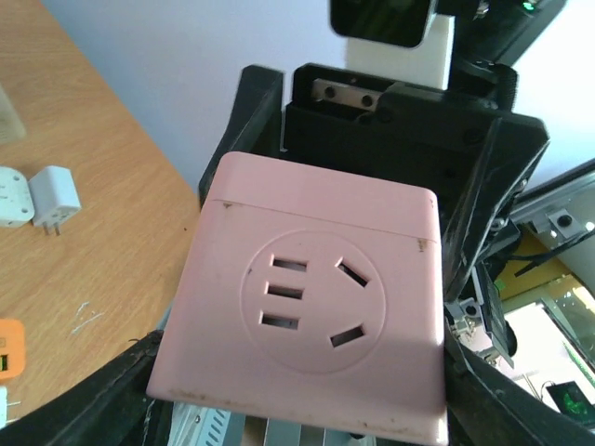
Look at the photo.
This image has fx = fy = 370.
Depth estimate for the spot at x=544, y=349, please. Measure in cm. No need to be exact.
340 cm
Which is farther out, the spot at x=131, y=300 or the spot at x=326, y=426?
the spot at x=131, y=300
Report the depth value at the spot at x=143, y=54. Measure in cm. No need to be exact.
67 cm
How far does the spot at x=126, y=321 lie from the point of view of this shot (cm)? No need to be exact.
44 cm
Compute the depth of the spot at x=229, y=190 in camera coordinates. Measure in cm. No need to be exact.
9 cm
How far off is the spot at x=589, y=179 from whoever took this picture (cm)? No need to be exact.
69 cm
